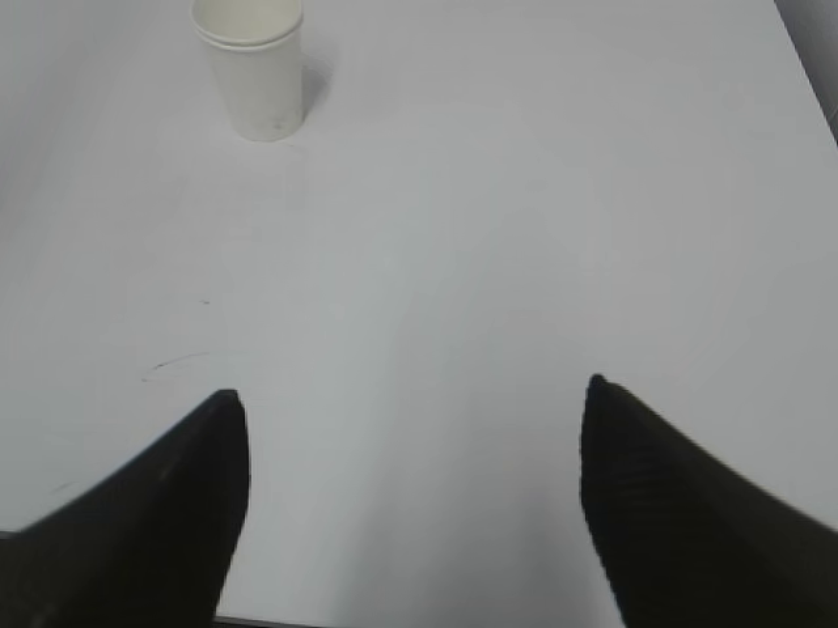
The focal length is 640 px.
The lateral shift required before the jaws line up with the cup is 9.6 centimetres left.
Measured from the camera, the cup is 43.5 centimetres away.
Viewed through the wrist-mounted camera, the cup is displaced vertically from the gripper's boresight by 1.3 centimetres up.
